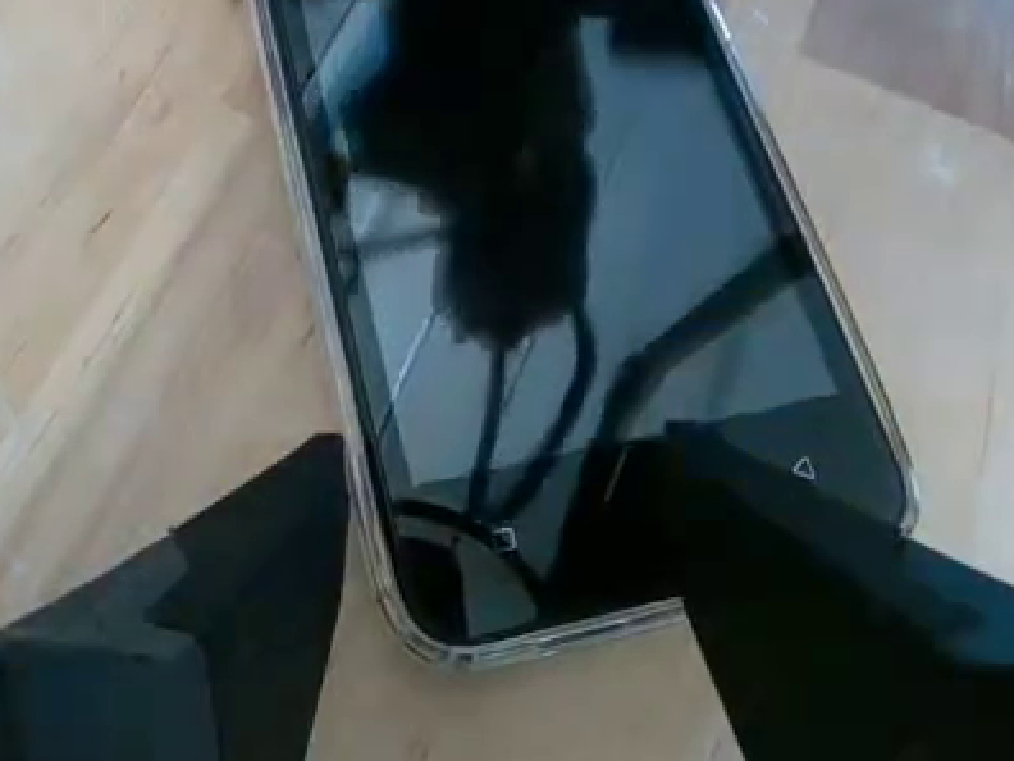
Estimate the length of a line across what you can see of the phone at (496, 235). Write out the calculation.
Physical span ≈ 7.3 cm
Endpoints: (319, 277), (785, 167)
Apparent span = √((785 - 319)² + (277 - 167)²) = 479 px
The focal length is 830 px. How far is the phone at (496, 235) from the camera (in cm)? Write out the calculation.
Depth = focal length · physical span / apparent span = 830 · 7.3 / 479 = 12.6 cm
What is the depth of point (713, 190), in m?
0.124
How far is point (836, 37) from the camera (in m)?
0.145
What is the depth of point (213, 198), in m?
0.123
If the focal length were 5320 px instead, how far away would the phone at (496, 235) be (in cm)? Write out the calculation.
Depth = focal length · physical span / apparent span = 5320 · 7.3 / 479 = 81.1 cm
